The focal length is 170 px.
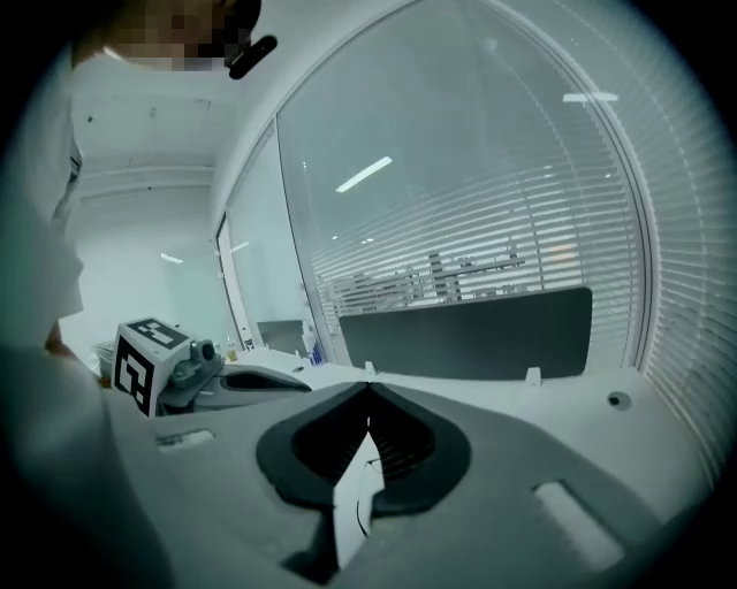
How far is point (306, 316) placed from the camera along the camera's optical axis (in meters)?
0.868

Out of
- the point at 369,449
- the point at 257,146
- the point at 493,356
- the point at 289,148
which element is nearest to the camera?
the point at 369,449

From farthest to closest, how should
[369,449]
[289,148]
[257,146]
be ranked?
1. [257,146]
2. [289,148]
3. [369,449]

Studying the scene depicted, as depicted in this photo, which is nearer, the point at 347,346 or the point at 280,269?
the point at 347,346

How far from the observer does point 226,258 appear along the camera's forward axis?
1.736m

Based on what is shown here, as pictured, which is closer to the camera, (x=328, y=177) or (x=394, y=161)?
(x=394, y=161)

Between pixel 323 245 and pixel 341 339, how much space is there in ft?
1.374

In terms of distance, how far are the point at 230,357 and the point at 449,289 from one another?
1.625 meters

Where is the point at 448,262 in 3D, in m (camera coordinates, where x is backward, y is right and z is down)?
(-0.450, 0.215, -0.084)

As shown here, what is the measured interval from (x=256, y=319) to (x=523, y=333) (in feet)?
5.550

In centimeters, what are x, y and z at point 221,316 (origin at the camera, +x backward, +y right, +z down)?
(-194.6, -203.3, 32.5)

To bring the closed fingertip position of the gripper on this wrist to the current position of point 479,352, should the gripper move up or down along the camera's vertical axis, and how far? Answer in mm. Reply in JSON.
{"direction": "down", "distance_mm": 109}

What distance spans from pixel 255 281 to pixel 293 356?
2.137ft

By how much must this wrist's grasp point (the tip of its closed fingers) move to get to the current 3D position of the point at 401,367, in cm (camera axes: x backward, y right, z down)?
(-46.9, 11.6, 20.7)

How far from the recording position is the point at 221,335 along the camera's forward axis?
191.8 centimetres

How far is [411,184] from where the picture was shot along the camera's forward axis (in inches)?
17.99

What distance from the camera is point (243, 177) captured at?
1.083 m

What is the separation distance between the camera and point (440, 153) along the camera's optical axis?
0.385 meters

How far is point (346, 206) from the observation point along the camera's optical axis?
601 millimetres

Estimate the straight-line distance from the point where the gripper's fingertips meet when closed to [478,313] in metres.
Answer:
0.409

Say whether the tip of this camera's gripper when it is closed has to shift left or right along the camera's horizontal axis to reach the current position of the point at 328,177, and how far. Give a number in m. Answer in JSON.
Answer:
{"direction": "left", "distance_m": 0.160}

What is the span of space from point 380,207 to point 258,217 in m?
0.943

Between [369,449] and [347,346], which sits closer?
[369,449]

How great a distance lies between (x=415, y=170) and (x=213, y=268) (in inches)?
106.79

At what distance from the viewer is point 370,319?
607 mm

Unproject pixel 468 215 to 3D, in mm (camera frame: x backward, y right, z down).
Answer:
(-393, 253, -201)

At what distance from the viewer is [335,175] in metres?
0.596
